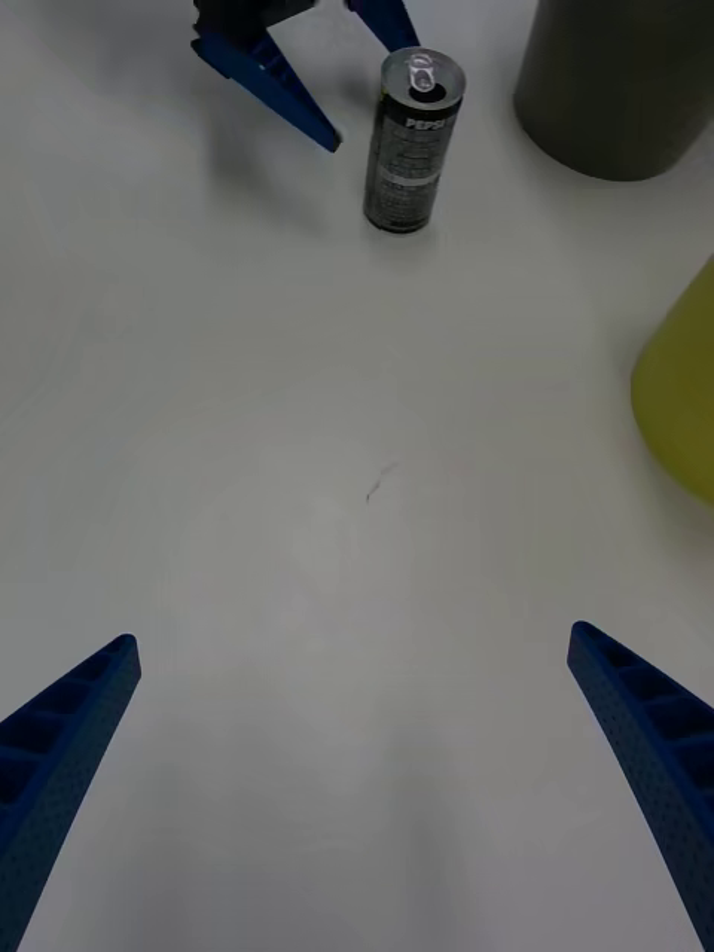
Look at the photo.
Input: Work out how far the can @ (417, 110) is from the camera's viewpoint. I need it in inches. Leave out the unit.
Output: 12.9
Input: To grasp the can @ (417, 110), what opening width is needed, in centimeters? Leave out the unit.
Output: 4.6
